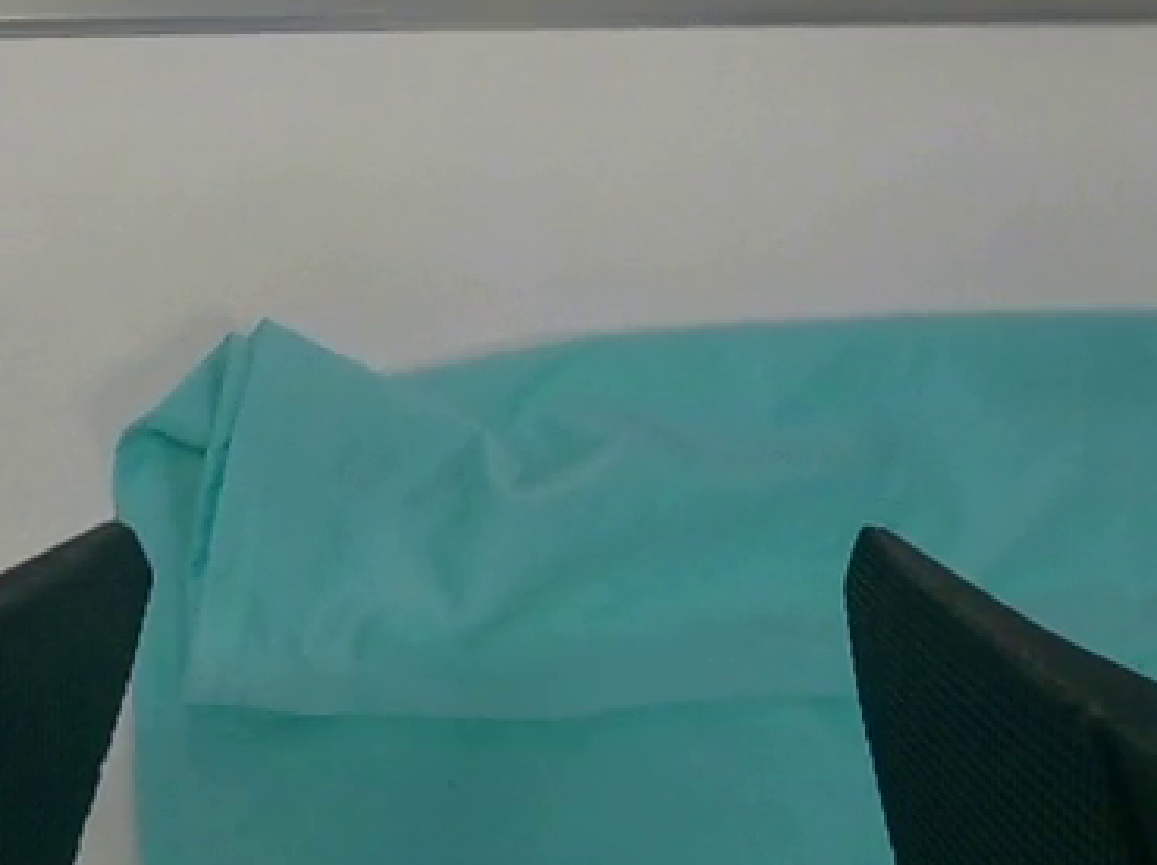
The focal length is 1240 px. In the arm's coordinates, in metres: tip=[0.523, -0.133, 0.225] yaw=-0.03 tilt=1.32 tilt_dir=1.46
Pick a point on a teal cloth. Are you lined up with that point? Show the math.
Teal cloth: pixel (518, 860)
Going straight down, the gripper lands at: (295, 778)
Error right in the picture ≈ 0.063 m
Error up in the picture ≈ -0.018 m
Picture right, in the arm's axes = (cos(yaw), sin(yaw)) = (cos(-0.03), sin(-0.03)) = (1.000, -0.030)
Picture up, in the arm's axes = (-sin(yaw), cos(yaw)) = (0.030, 1.000)
Move = error right * picture right + error up * picture up = 0.063 * (1.000, -0.030) + (-0.018) * (0.030, 1.000) = (0.062, -0.020) m
Target = tip + move = (0.523, -0.133) + (0.062, -0.020) = (0.585, -0.153) m
Distance to move = sqrt(0.062^2 + (-0.020)^2) = 0.065 m
Lined up (within 0.02 m)? 0.065 >= 0.02, so no
